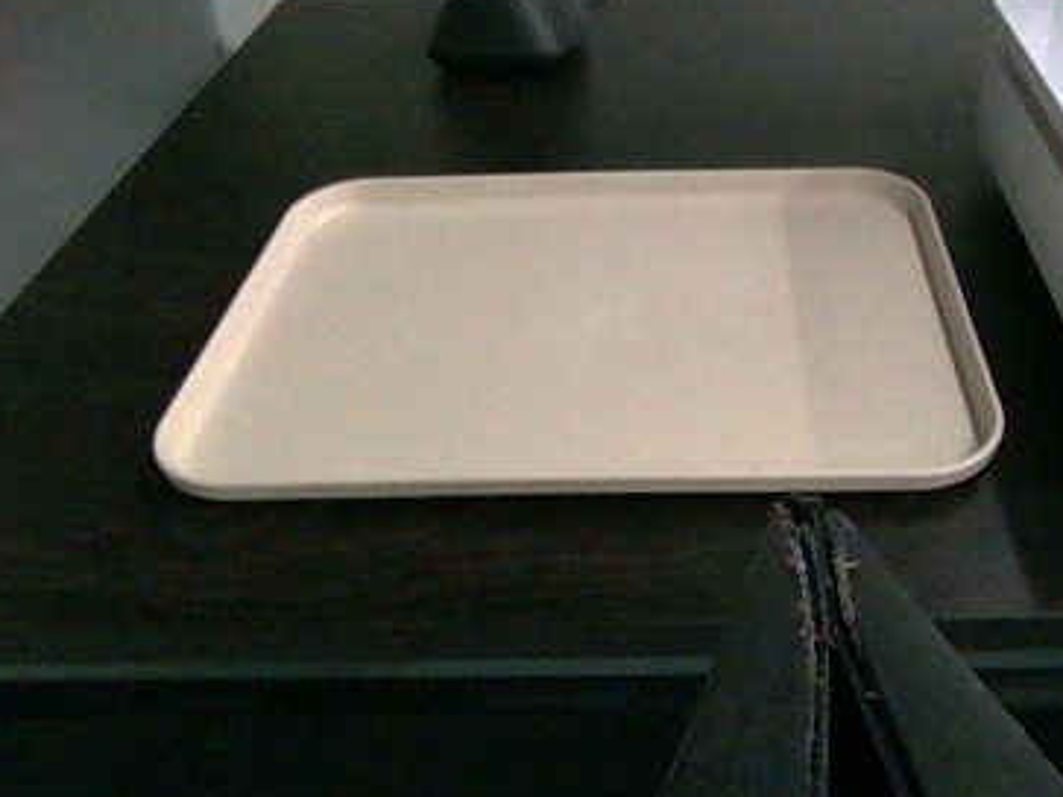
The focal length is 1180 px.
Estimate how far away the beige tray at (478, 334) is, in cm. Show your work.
Actual size ≈ 30.2 cm
Endpoints: (210, 337), (969, 329)
Apparent size = √((969 − 210)² + (337 − 329)²) = 759 px
Distance from the camera = focal length × actual size / apparent size = 1180 × 30.2 / 759 = 47.0 cm
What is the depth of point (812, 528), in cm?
9.4
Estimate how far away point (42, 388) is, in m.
0.466
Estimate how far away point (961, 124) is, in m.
0.644
